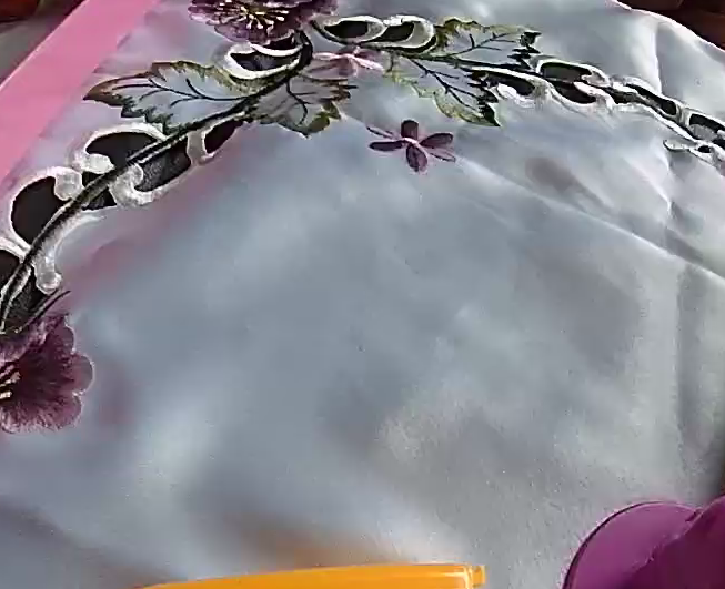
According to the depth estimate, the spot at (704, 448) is 15.0 centimetres from the camera.
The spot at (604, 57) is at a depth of 27.4 centimetres.
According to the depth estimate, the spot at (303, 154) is 19.6 centimetres from the camera.
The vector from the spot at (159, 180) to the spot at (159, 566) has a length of 12.5 centimetres.
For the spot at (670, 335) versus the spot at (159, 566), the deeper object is the spot at (670, 335).
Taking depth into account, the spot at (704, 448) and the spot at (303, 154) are 13.3 centimetres apart.
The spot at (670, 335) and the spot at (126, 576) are 14.7 centimetres apart.
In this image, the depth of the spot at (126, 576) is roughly 11.3 centimetres.
